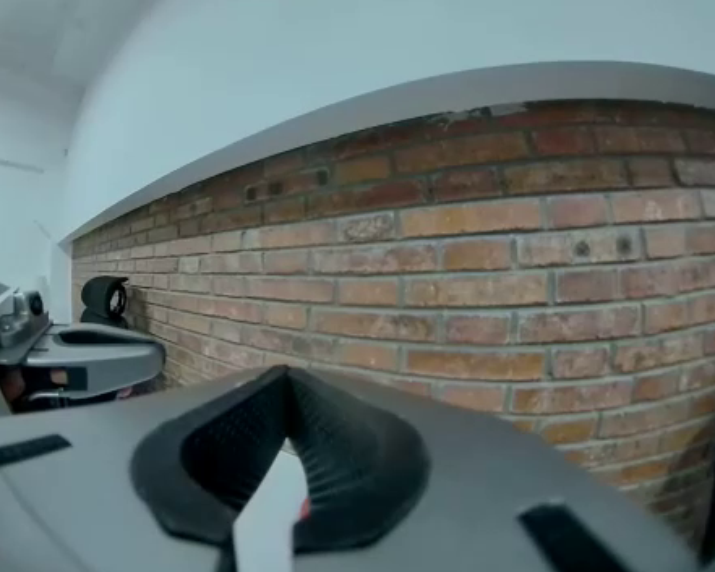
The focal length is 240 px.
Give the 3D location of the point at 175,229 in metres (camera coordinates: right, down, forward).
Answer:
(-0.566, -0.169, 0.621)

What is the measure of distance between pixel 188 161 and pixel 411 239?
1.570 ft

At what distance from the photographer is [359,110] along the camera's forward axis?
12.58 inches

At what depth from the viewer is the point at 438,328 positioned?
0.409 meters

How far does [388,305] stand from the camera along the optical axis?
43.3cm

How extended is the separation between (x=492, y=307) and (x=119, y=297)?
119.1cm

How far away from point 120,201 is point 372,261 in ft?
2.736

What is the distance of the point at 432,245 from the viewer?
0.403 m

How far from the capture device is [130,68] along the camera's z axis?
0.492m

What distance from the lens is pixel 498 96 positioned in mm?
287

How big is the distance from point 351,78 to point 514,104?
0.285 meters

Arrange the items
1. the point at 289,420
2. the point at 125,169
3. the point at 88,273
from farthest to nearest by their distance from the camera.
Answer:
the point at 88,273, the point at 125,169, the point at 289,420

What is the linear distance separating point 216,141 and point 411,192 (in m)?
0.377

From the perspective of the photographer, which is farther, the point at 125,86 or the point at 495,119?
the point at 125,86

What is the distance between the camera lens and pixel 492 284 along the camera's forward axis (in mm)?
379

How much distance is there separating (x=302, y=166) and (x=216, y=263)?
336mm

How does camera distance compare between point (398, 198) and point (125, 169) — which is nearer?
point (398, 198)

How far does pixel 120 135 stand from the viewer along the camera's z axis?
512 mm

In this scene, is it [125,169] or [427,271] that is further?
[125,169]

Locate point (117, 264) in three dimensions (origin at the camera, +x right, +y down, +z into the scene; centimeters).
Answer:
(-110.5, -6.3, 80.5)

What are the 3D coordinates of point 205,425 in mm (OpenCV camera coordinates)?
(-42, 43, 59)

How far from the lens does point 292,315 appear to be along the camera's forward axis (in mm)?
496

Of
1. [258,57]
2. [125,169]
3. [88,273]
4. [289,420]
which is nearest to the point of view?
[289,420]
